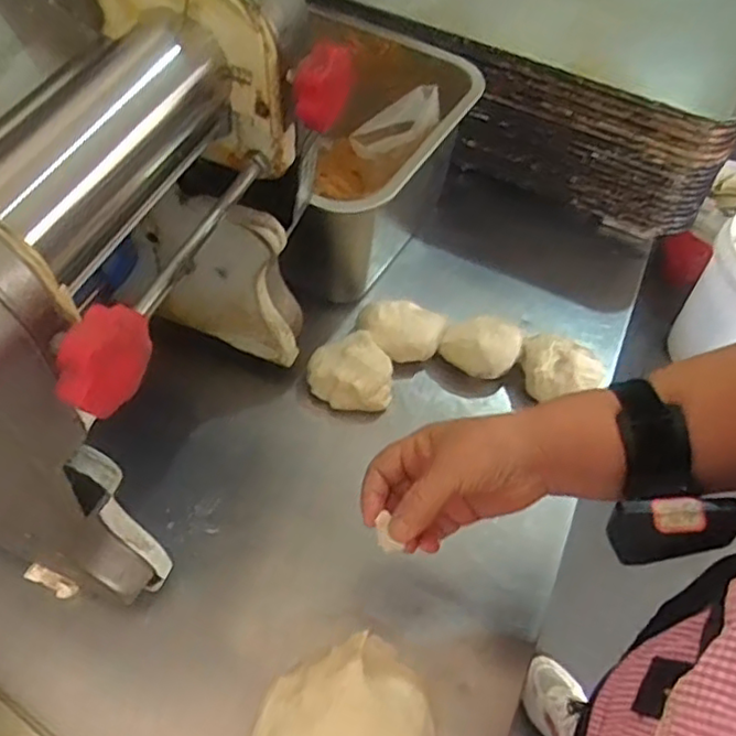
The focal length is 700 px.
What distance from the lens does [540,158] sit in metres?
0.768

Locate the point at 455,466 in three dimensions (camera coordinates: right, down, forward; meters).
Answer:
(0.052, 0.059, 0.414)

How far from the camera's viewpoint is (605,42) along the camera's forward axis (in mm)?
1014

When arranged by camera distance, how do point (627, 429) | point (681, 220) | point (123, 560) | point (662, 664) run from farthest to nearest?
point (681, 220)
point (123, 560)
point (627, 429)
point (662, 664)

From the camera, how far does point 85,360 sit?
10.38 inches

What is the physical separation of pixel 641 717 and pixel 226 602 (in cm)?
31.0

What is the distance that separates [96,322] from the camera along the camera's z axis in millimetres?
264

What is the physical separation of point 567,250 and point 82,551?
2.046ft

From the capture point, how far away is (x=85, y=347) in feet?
0.858

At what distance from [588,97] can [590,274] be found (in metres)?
0.209

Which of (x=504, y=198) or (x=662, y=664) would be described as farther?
(x=504, y=198)

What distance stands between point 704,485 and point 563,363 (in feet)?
0.762

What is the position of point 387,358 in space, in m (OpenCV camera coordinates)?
(0.018, -0.008, 0.635)

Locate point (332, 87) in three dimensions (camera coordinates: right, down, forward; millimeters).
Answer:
(-19, -151, 381)

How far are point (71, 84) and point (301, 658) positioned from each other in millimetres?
426

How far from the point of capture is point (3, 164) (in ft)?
1.509

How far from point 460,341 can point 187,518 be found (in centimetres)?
28.5

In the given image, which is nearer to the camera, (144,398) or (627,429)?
(627,429)

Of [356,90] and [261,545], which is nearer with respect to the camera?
[261,545]

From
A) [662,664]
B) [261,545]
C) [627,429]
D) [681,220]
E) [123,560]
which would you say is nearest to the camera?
[662,664]

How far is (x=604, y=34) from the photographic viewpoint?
3.267 feet

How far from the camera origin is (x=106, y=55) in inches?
16.72

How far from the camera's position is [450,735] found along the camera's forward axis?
53.4 cm
